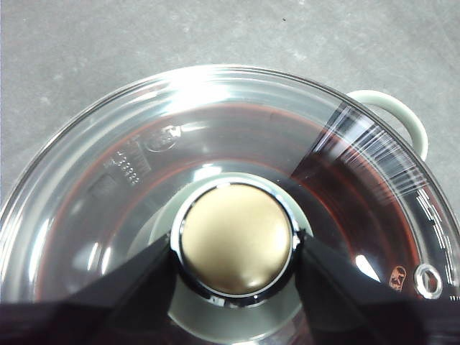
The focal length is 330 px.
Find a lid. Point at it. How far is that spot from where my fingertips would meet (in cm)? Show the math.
Where the fingertips would meet: pixel (235, 238), depth ≈ 13.3 cm
Lid: pixel (108, 187), depth ≈ 20.7 cm
Forward = object depth − fingertip depth = 20.7 − 13.3 = 7.4 cm
Right of the fingertips ≈ -8.0 cm
Down from the fingertips ≈ -1.8 cm
Straight-line distance = √(forward² + right² + down²) = √(7.4² + (-8.0)² + (-1.8)²) = 11.0 cm
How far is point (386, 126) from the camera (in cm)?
20.4
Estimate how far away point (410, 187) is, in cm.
19.4
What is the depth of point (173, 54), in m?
0.397
